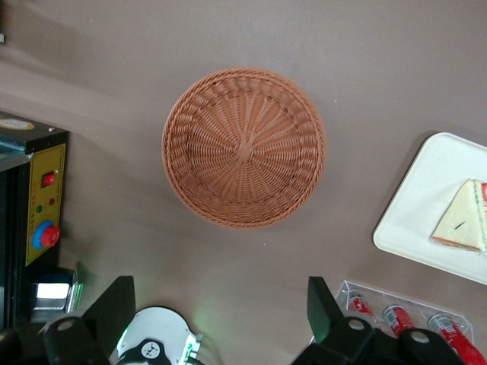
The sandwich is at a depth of 56.6 cm.
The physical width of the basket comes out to 28.9 cm.
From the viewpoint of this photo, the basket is 56.7 cm away.
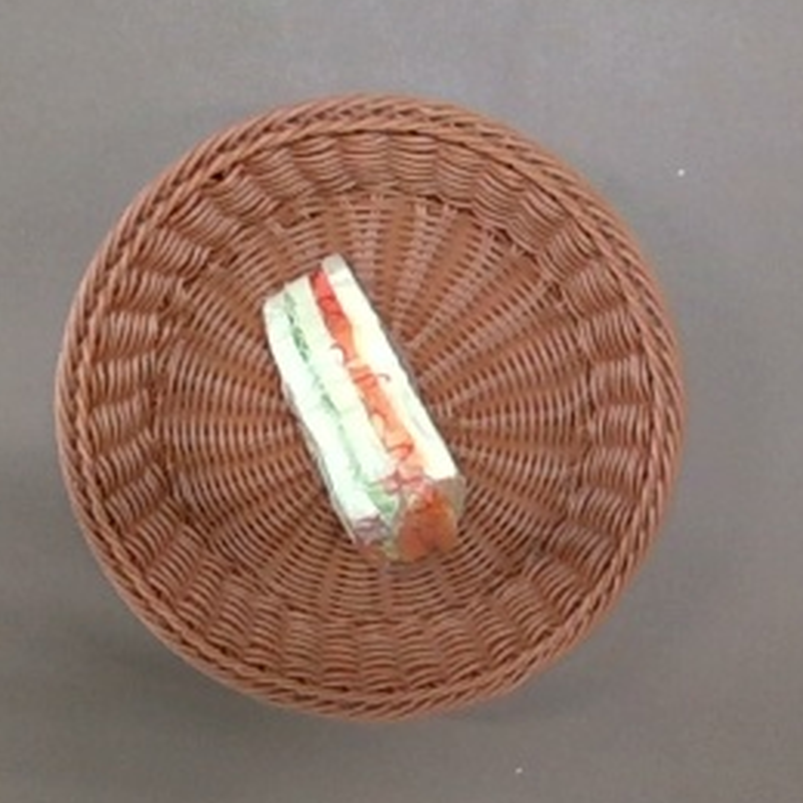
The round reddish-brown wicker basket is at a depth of 60.2 cm.
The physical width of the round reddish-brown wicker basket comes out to 29.1 cm.
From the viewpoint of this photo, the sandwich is 51.7 cm away.
